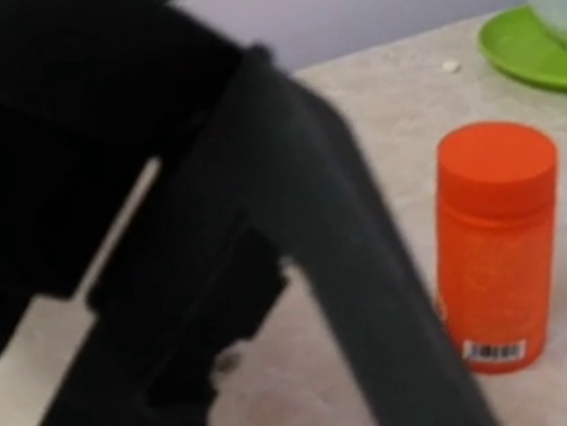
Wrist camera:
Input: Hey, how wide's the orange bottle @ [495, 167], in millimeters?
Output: 48mm
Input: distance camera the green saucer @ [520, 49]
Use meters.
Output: 0.68m
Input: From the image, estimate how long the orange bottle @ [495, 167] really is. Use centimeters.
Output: 11cm
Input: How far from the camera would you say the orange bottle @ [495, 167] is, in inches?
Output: 14in
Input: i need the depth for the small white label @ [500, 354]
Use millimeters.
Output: 420mm
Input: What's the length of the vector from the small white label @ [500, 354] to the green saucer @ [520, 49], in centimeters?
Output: 35cm
